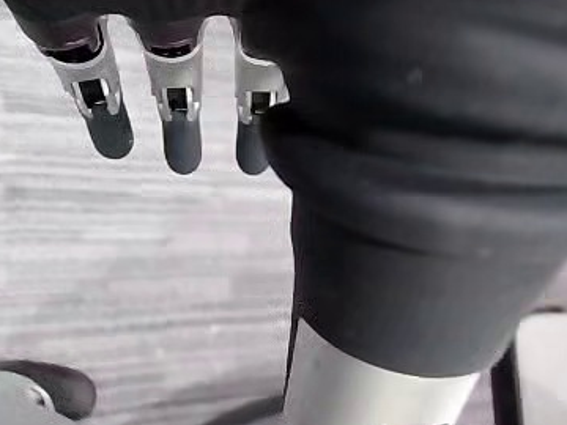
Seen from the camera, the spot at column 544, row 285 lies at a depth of 0.070 m.
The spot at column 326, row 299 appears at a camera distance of 0.069 m.
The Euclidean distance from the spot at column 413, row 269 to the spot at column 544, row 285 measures 0.021 m.
